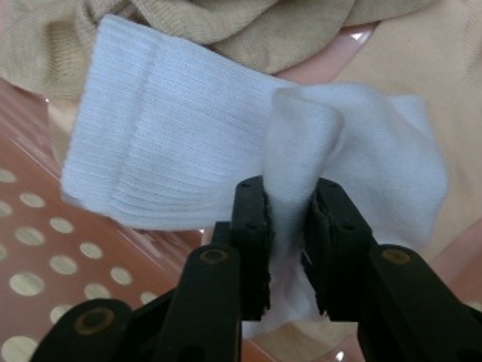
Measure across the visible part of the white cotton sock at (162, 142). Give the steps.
Physical span: about 6.9 cm
Opposite edges: (131, 225), (199, 46)
Span in pixels = sqrt((199 - 131)^2 + (225 - 46)^2) = 191 px
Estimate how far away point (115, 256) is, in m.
0.13
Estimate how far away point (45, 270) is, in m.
0.10
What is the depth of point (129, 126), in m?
0.12
